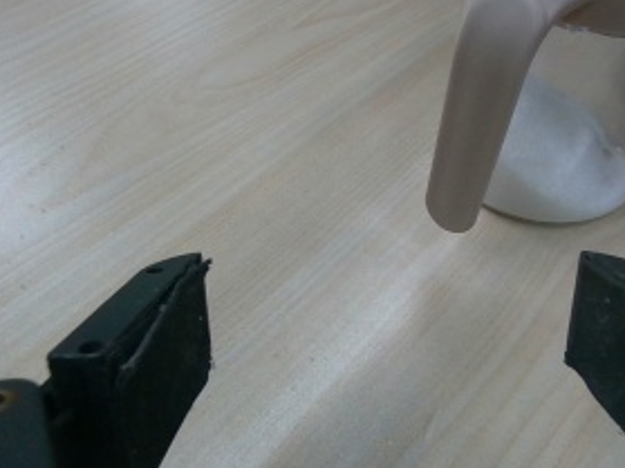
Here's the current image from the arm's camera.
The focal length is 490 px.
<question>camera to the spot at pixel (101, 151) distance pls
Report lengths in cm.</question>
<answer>22.0 cm</answer>
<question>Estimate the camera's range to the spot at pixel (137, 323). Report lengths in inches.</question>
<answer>2.9 in</answer>
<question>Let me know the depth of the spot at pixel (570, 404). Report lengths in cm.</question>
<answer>13.6 cm</answer>
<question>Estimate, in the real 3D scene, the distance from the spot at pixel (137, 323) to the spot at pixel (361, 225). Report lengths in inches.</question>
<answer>4.8 in</answer>
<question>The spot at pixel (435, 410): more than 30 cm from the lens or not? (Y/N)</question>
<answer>N</answer>
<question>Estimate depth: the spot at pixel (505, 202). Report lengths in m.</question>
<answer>0.177 m</answer>
